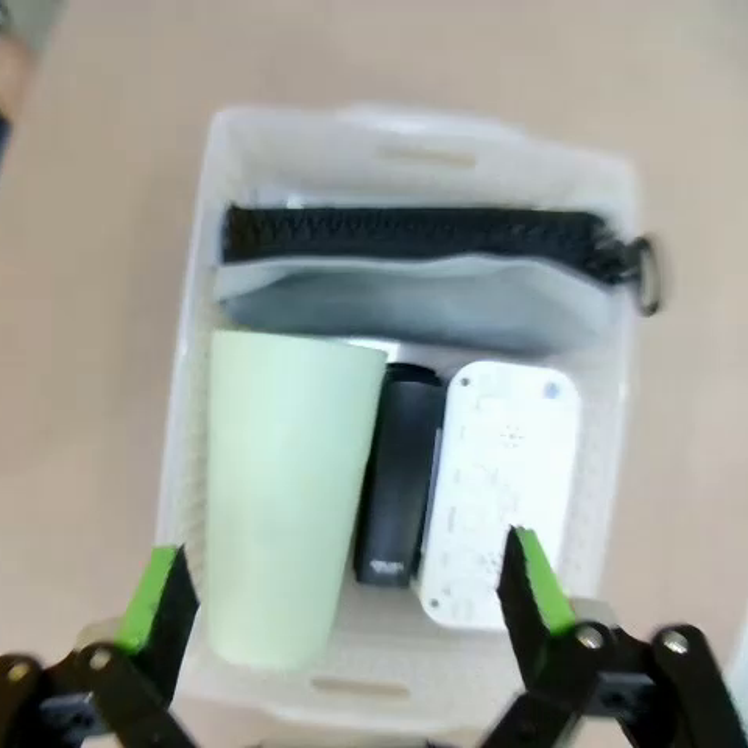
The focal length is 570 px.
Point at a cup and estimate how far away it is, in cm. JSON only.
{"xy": [292, 398], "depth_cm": 24.9}
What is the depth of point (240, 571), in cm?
26.1
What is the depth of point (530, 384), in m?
0.272
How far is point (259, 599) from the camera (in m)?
0.260
